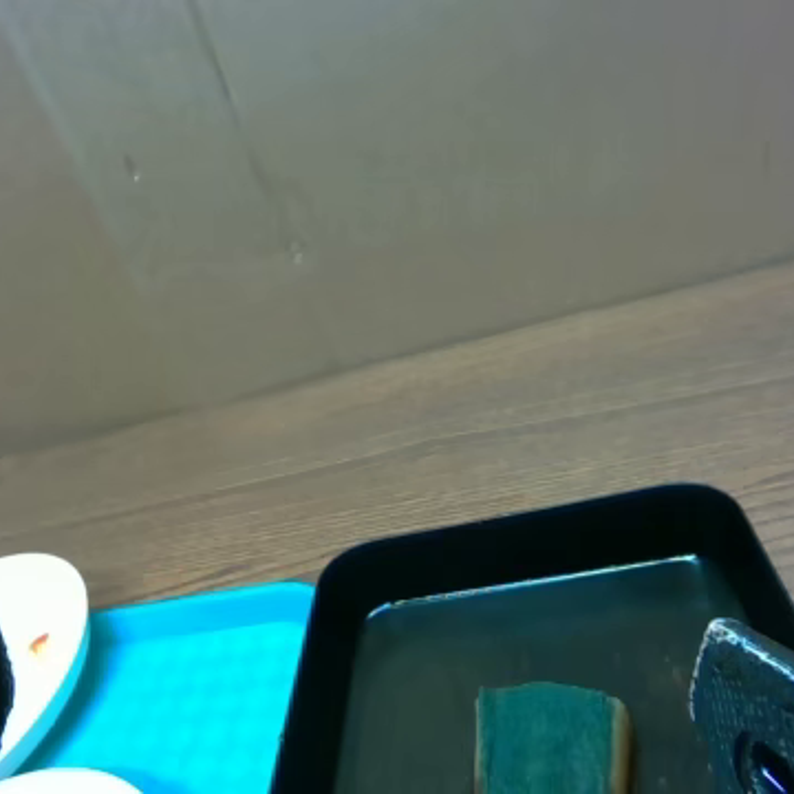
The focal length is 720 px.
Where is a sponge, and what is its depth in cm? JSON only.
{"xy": [552, 735], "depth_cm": 24.0}
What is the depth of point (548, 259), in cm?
57.6
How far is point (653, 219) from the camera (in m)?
0.547
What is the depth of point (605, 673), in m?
0.284
